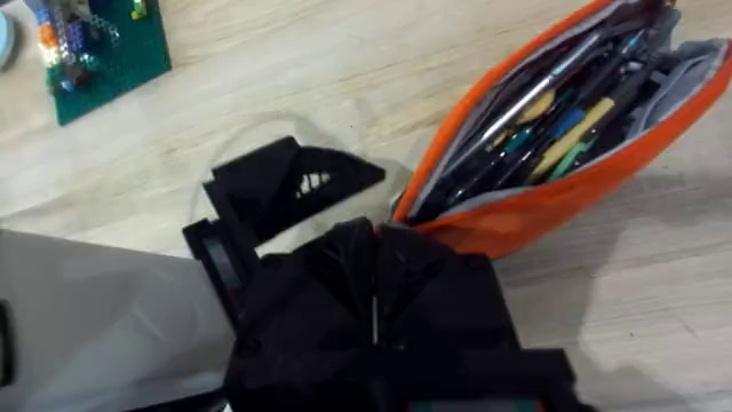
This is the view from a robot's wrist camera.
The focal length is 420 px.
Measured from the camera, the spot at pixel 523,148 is 0.25 meters away.
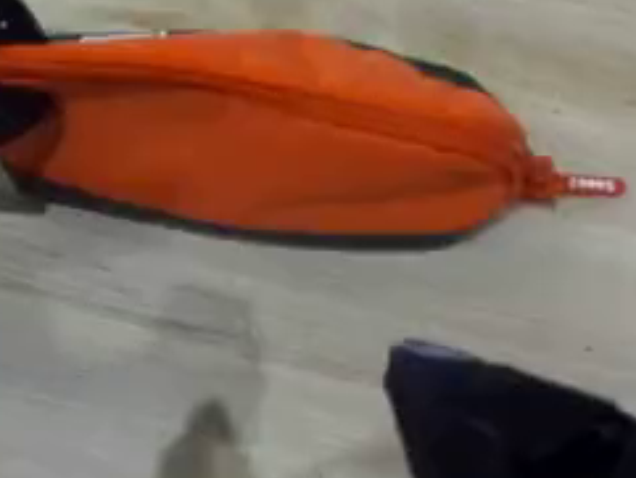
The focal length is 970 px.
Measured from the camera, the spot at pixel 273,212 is 0.40 meters away.
